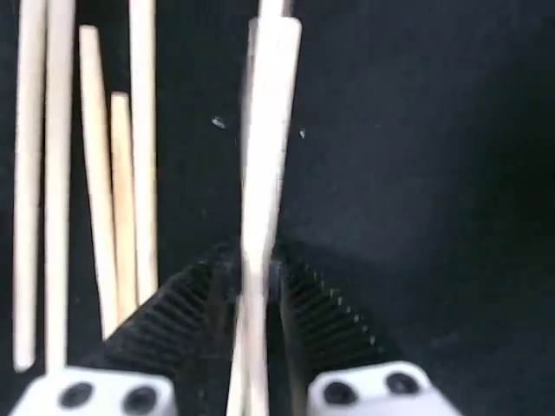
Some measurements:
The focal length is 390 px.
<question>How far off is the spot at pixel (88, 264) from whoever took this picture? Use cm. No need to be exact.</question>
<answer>13</answer>
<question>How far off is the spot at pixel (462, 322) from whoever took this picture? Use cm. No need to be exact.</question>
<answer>13</answer>
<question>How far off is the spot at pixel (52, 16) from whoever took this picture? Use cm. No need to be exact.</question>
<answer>10</answer>
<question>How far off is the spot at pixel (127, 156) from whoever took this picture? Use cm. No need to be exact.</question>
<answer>11</answer>
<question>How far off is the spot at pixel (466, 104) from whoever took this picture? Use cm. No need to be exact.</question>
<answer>11</answer>
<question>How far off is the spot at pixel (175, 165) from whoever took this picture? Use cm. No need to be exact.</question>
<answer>12</answer>
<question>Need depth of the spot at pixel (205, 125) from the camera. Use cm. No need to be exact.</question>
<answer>11</answer>
